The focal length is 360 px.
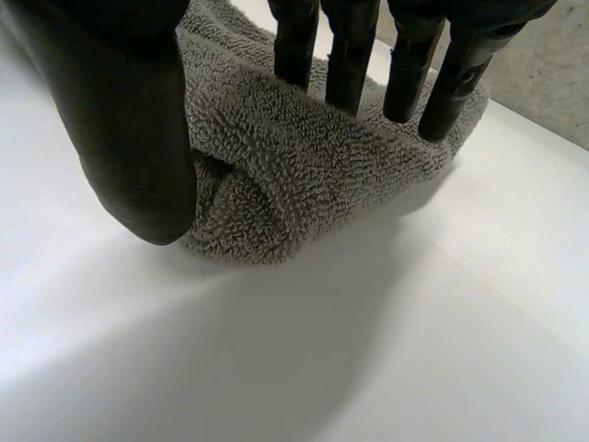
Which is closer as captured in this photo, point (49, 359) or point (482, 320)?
point (49, 359)

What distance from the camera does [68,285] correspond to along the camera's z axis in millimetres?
178

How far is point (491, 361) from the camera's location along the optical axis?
21.5 cm

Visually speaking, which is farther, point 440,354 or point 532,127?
point 532,127

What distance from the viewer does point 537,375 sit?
0.710 feet

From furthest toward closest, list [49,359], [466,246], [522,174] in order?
[522,174]
[466,246]
[49,359]

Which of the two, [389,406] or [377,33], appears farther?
[377,33]

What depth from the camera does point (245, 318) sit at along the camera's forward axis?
191 mm

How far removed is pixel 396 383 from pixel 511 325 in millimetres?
104

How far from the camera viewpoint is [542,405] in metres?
0.203

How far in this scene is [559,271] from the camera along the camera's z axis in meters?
0.289

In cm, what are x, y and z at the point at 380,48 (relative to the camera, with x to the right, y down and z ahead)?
(16.4, -31.1, 66.2)

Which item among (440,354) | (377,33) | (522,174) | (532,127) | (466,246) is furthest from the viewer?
(377,33)

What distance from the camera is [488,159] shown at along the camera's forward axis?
389 mm

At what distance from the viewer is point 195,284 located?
0.196m

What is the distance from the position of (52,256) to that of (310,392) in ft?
0.484

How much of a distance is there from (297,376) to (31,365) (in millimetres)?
117

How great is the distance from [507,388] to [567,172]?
1.147 feet

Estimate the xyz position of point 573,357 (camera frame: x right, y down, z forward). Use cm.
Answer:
(18.4, 9.1, 23.4)

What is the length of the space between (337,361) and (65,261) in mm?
150

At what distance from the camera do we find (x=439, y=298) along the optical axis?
23.6 centimetres

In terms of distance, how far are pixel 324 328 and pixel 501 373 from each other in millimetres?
110

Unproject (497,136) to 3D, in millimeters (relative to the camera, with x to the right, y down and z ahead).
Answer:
(261, -103, 456)
